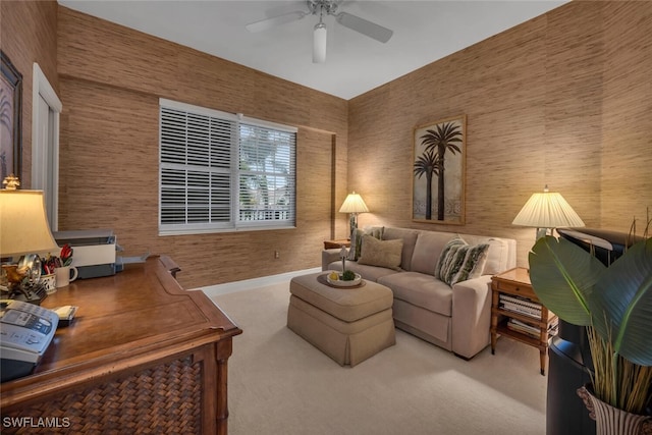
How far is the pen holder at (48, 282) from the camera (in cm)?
130.4
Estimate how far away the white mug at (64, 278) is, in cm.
139.7
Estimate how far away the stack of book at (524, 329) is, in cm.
221.5
